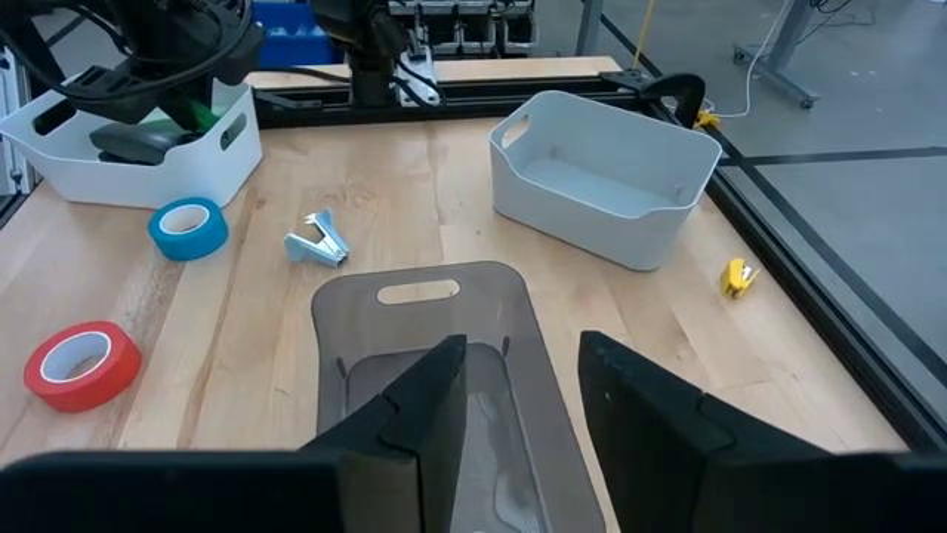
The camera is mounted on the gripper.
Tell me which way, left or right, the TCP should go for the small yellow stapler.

right

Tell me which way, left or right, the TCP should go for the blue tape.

left

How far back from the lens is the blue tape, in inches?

16.7

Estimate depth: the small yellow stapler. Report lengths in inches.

16.6

